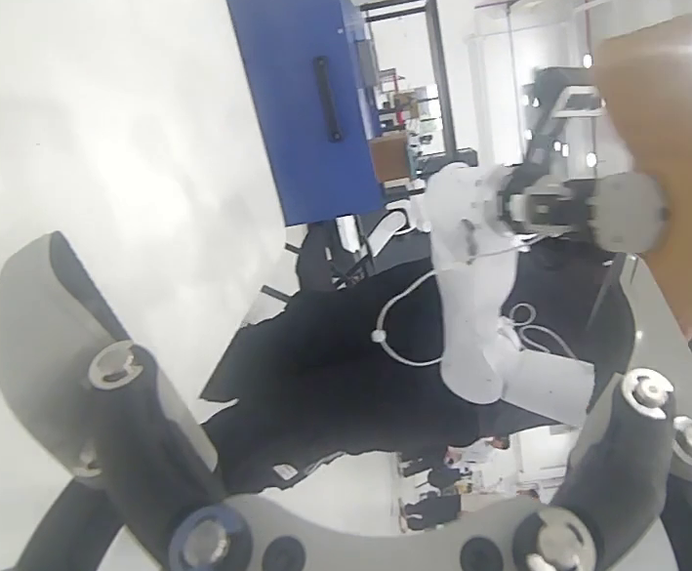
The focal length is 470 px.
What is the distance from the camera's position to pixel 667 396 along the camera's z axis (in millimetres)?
79

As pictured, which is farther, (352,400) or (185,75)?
(352,400)

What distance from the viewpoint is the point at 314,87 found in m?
0.734

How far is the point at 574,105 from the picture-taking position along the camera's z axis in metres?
0.397

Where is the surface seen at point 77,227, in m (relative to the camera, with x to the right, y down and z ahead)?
(-0.170, -0.037, 0.306)

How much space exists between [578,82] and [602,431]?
0.369 m

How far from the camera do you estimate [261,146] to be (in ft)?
2.261

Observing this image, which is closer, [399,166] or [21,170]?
[21,170]

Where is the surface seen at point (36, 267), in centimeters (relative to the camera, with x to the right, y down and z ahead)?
(-6.2, -0.4, 9.7)

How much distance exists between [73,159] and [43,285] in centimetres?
25.9

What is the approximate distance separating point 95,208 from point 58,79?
0.283 feet

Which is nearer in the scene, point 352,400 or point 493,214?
point 493,214

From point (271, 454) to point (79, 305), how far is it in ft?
3.346

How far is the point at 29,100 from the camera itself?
10.95 inches

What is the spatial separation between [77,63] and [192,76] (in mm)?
193

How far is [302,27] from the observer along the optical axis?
2.316 ft

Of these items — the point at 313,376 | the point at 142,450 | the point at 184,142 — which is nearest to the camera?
the point at 142,450

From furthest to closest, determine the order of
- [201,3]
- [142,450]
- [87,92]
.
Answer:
[201,3]
[87,92]
[142,450]

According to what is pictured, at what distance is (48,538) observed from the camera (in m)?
0.081

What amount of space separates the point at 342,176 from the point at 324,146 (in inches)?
2.26

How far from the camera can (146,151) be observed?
394mm

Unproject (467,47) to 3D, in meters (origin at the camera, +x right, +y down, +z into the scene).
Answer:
(1.877, -3.712, 6.819)

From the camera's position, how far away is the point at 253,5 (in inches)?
27.47
